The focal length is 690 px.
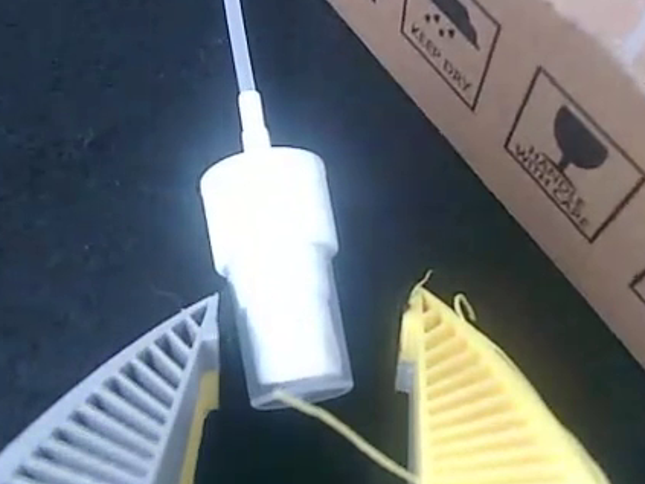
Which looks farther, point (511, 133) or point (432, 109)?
point (432, 109)

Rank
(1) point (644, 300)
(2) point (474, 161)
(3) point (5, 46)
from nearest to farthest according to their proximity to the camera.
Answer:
1. (1) point (644, 300)
2. (2) point (474, 161)
3. (3) point (5, 46)

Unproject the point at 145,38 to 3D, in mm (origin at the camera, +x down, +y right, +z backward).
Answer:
(-46, -40, -156)

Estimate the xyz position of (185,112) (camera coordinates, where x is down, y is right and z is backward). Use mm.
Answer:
(-28, -30, -148)

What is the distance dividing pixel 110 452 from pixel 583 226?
79mm

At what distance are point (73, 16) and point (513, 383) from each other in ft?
0.414

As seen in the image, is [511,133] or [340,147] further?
[340,147]

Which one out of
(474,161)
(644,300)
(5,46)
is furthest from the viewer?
(5,46)

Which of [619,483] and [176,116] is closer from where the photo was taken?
[619,483]

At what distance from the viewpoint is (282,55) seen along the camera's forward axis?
0.154 m

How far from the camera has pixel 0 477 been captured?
8.3 cm

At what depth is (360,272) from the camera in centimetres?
13.3

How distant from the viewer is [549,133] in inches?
4.17

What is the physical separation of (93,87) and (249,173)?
51 millimetres

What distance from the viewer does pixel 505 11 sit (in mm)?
99

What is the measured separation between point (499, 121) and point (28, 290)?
3.63 inches

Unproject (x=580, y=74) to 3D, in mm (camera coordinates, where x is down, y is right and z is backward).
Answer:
(-22, 34, -92)

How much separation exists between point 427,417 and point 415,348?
0.062 feet

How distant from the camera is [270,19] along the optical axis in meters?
0.158

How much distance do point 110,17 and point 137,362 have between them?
9.1 centimetres

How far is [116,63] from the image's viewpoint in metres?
0.154

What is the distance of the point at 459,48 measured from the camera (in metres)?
0.116

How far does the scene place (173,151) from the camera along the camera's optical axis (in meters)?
0.144
